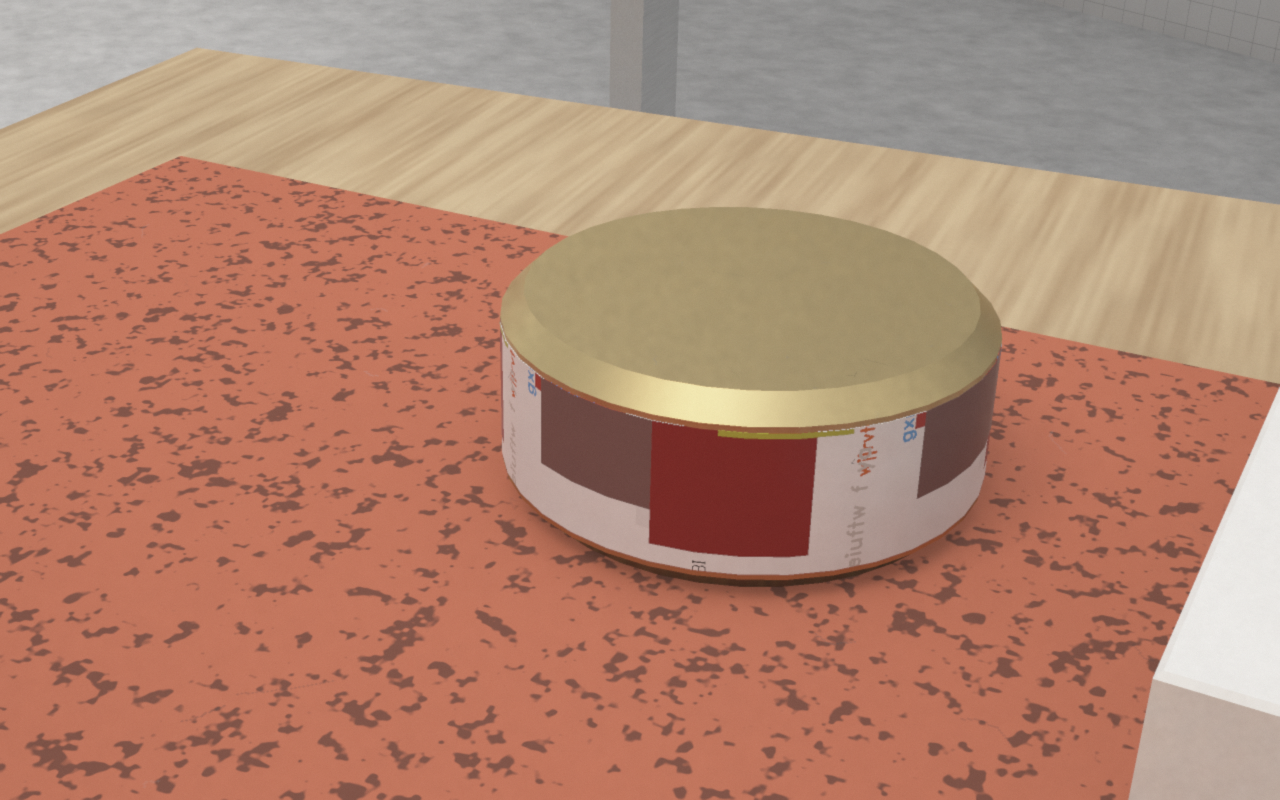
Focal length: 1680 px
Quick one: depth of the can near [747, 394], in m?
0.251
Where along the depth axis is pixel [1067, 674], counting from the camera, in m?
0.248
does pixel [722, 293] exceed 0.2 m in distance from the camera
Yes
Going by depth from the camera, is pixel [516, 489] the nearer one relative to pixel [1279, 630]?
No
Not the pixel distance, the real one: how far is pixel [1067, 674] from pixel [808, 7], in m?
3.486
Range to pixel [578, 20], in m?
3.470
